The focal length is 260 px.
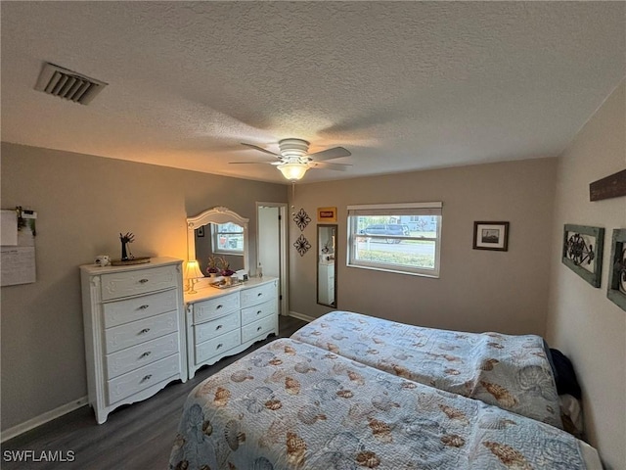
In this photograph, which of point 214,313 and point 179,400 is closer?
point 179,400

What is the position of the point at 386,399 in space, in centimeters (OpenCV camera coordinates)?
(45, 99, 154)

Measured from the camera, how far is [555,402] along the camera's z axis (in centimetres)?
141

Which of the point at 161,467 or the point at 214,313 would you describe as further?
the point at 214,313

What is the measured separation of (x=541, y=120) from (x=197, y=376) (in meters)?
3.74

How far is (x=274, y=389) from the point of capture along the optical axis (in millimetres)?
1592

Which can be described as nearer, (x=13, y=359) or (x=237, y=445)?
(x=237, y=445)

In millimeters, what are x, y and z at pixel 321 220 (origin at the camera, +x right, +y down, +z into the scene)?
(132, -226, 4066)

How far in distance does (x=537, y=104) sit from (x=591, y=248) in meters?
0.81

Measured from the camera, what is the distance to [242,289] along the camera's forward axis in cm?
328

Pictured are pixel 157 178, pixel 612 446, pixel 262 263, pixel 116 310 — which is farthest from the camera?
pixel 262 263

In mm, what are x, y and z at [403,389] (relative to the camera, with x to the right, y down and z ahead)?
(576, 982, 1628)

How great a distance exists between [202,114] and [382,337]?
225cm

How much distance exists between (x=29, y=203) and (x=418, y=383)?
10.8ft

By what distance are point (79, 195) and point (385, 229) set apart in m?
3.41

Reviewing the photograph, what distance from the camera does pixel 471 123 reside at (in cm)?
162

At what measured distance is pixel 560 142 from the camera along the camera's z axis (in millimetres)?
1985

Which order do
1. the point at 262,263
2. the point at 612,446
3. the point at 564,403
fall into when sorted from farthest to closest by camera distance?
the point at 262,263 → the point at 564,403 → the point at 612,446

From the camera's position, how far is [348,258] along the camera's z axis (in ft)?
12.7

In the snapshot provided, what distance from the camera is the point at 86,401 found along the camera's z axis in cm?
238

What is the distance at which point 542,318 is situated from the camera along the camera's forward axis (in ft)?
8.37

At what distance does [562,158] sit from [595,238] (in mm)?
1416

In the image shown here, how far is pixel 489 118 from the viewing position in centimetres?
153
